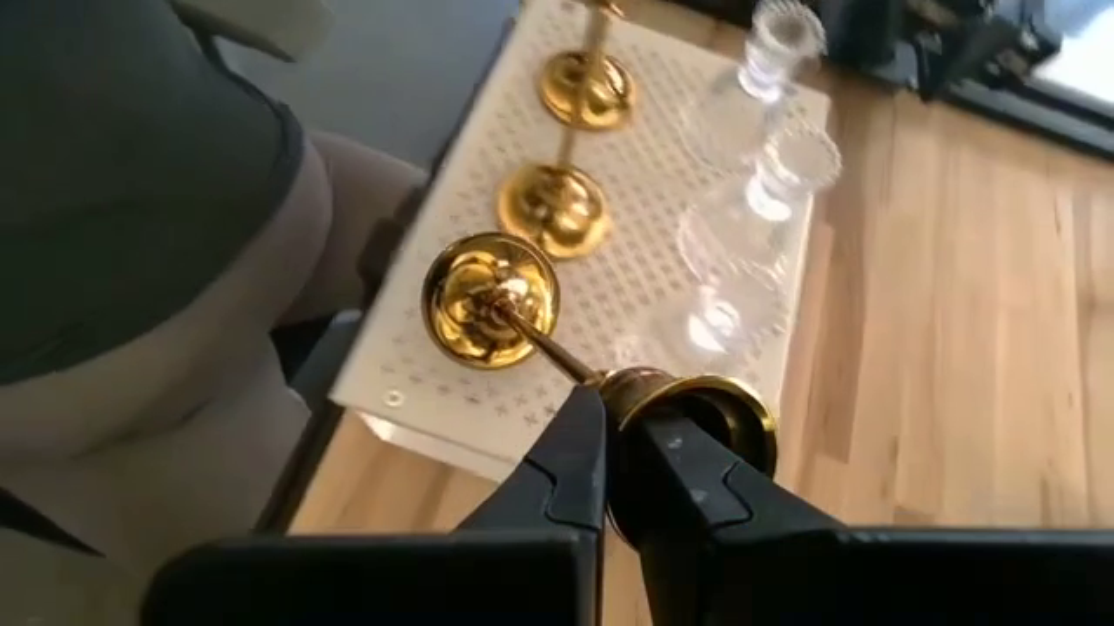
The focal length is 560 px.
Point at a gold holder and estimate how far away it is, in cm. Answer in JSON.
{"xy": [585, 77], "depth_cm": 35.5}
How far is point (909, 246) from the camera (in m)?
0.57
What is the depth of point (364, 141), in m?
1.34
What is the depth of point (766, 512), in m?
0.06
